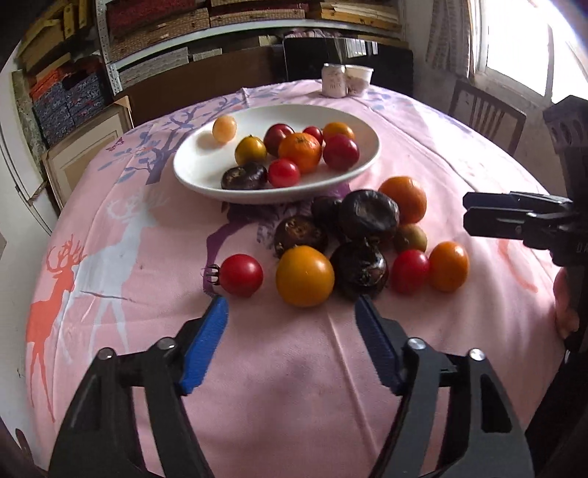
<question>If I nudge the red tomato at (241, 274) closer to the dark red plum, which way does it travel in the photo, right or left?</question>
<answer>right</answer>
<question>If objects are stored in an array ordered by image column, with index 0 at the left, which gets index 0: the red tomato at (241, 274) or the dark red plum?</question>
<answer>the red tomato</answer>
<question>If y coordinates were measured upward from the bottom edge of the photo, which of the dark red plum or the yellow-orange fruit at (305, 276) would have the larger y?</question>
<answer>the dark red plum</answer>
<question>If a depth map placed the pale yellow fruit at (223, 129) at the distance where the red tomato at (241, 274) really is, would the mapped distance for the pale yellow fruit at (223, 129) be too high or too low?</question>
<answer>too low</answer>
